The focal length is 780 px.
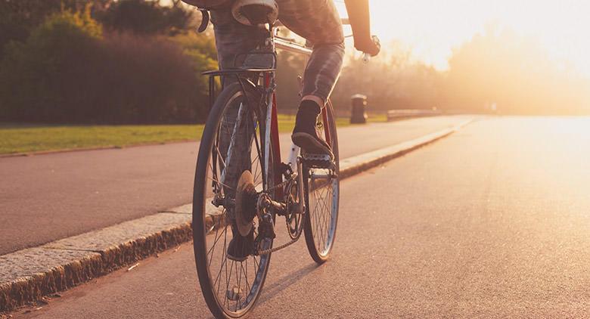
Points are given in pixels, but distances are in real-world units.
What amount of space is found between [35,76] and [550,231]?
28.6 meters

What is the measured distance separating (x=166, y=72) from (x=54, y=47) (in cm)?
465

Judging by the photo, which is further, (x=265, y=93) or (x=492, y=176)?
(x=492, y=176)

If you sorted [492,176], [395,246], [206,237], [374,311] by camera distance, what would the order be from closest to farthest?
[206,237] < [374,311] < [395,246] < [492,176]

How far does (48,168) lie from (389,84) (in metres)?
71.8

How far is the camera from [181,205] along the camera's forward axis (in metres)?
6.27

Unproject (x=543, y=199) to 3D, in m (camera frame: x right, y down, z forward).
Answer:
(2.38, 0.39, 7.47)

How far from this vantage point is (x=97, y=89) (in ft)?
101

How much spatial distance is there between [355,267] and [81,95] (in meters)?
27.7

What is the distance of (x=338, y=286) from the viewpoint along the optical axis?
12.7 feet

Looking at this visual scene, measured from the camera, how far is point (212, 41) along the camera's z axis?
40625mm

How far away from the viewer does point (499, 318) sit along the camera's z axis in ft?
10.8

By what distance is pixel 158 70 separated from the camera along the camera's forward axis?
31312mm

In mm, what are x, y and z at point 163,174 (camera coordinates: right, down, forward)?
(-1508, 178, 8945)

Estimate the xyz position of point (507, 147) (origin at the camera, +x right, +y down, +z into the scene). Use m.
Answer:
(4.62, -0.27, 16.97)

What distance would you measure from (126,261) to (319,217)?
1116mm

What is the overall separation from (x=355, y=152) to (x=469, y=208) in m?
6.65

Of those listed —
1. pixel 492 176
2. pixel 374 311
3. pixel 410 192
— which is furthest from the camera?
pixel 492 176

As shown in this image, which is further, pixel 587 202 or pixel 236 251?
pixel 587 202

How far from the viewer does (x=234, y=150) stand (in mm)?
3193

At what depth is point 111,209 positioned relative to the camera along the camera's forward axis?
599cm

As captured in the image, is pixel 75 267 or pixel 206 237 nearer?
pixel 206 237

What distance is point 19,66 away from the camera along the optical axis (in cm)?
3145
